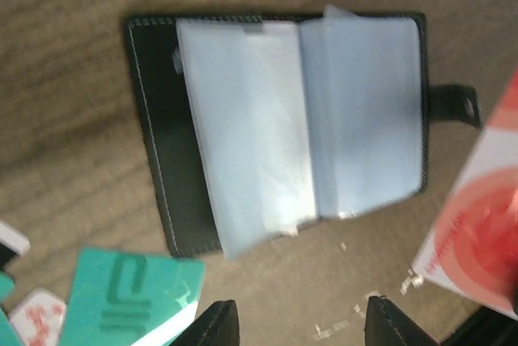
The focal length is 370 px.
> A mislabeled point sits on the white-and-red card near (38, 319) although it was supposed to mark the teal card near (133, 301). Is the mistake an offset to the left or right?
left
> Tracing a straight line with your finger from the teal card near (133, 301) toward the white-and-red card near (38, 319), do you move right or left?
left
